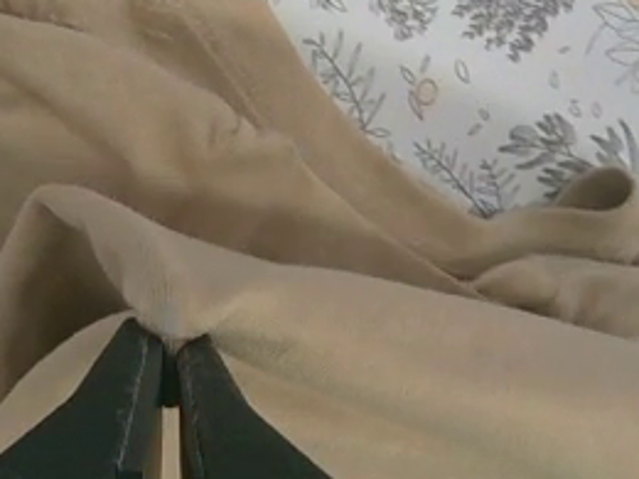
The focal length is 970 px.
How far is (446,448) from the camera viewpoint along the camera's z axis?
0.593 feet

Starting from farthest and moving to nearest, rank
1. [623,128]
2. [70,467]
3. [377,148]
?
[623,128] > [377,148] > [70,467]

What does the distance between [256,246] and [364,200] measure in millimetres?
47

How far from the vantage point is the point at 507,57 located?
0.996 ft

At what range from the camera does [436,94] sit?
0.955 feet

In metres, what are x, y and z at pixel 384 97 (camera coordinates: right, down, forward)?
(0.018, -0.041, 0.280)

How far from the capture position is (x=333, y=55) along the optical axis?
0.869 feet

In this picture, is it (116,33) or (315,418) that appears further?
(116,33)

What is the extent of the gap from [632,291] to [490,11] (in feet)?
0.348

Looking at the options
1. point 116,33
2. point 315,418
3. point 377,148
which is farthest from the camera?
point 377,148

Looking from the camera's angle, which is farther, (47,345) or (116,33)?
(116,33)

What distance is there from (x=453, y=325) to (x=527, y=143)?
16.3cm

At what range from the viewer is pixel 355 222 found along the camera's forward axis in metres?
0.256

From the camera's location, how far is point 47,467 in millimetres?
85

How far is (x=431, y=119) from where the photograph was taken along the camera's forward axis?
0.960 feet

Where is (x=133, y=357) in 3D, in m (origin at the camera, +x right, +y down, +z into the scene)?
(-0.024, 0.015, 0.122)

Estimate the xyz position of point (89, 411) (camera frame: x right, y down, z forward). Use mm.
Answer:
(-24, 18, 101)

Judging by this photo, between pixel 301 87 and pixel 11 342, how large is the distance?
0.344 ft

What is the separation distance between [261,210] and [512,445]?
81mm

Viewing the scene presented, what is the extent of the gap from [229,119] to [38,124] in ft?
0.151

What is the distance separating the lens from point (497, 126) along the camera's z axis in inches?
12.20

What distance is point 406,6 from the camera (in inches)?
10.80
